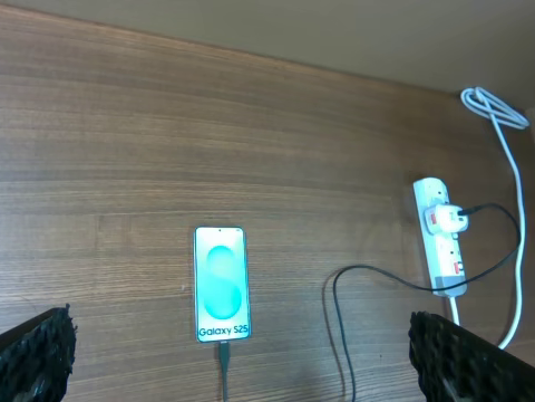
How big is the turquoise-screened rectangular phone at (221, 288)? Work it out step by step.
Physical size ≈ 14.4 cm
Edge pixels: (220, 227), (223, 340)
Size in the image = √((223 − 220)² + (340 − 227)²) = 113 px
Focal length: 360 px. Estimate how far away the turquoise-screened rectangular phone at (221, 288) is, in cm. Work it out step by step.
Distance = focal length × physical size / size in the image = 360 × 14.4 / 113 = 45.9 cm
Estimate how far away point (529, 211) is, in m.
0.777
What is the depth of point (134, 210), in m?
0.464
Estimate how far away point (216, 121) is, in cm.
54.7
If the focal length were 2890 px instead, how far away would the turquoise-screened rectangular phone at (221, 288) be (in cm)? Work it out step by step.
Distance = focal length × physical size / size in the image = 2890 × 14.4 / 113 = 368.3 cm
